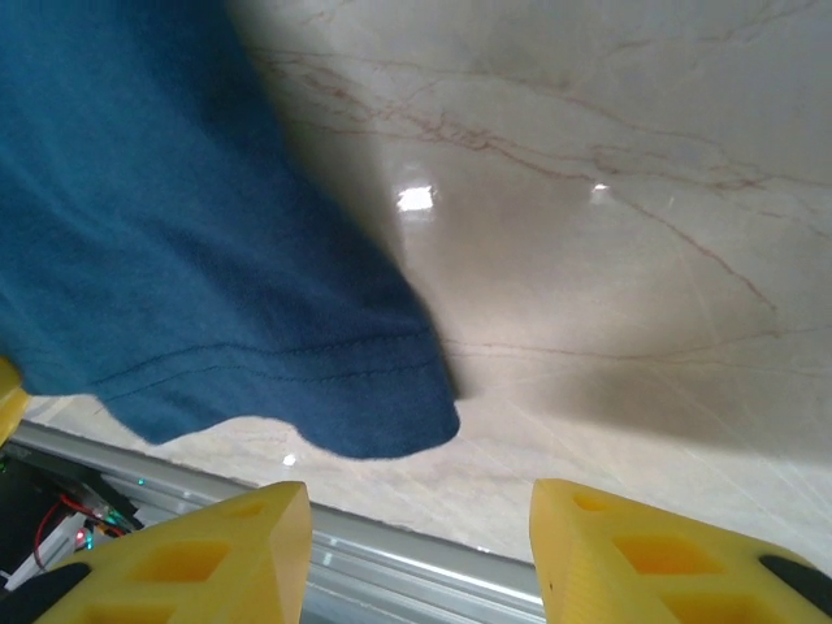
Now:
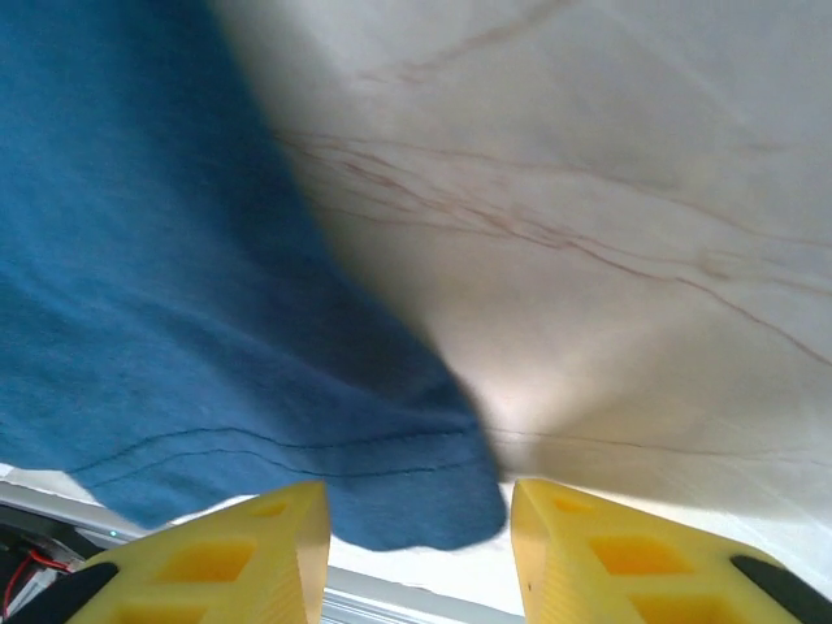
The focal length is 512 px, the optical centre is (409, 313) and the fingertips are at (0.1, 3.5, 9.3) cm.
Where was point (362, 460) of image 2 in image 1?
[330, 363]
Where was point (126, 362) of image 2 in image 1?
[136, 280]
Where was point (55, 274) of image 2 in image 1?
[76, 193]
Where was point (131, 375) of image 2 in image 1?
[141, 293]
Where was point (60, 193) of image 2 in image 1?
[74, 101]
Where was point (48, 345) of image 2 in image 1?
[71, 263]
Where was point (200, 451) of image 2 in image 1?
[200, 369]
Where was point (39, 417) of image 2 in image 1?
[62, 330]
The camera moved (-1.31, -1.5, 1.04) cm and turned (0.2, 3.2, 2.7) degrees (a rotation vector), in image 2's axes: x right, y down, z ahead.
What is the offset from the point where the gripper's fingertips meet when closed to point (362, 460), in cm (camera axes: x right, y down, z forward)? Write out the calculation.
In image 1: (330, 363)
Lens distortion: small
Without the rotation = (330, 363) rotated by (-0.2, -3.2, -2.7) degrees = (303, 370)
Parallax in y = 370 − 460 = -90 px
Pixels from centre = 370 − 313 = 57 px
Depth = (focal length × move down − pixels from centre × move ahead) / parallax = (512 × (-1.5) − 57 × 1.04) / (-90) = (-768 − 59.28) / (-90) = -827.28 / (-90) = 9.2 cm
Right of the camera = (x − centre x) × depth / focal length = (362 − 409) × 9.2 / 512 = -0.8 cm
Down from the camera = (y − centre y) × depth / focal length = (460 − 313) × 9.2 / 512 = 2.6 cm
From the fingertips = (right, down, depth) − fingertips = (-0.8, 2.6, 9.2) − (0.1, 3.5, 9.3) = (-0.9, -0.9, -0.1) cm
Between the fingers? yes
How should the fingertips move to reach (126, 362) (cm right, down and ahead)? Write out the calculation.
In image 1: (136, 280)
Lens distortion: small
Without the rotation = (136, 280) rotated by (-0.2, -3.2, -2.7) degrees = (97, 295)
Parallax in y = 295 − 362 = -67 px
Pixels from centre = 295 − 313 = -18 px
Depth = (focal length × move down − pixels from centre × move ahead) / parallax = (512 × (-1.5) − (-18) × 1.04) / (-67) = (-768 − (-18.72)) / (-67) = -749.28 / (-67) = 11.2 cm
Right of the camera = (x − centre x) × depth / focal length = (126 − 409) × 11.2 / 512 = -6.2 cm
Down from the camera = (y − centre y) × depth / focal length = (362 − 313) × 11.2 / 512 = 1.1 cm
From the fingertips = (right, down, depth) − fingertips = (-6.2, 1.1, 11.2) − (0.1, 3.5, 9.3) = (-6.3, -2.4, 1.9) cm
Between the fingers? no
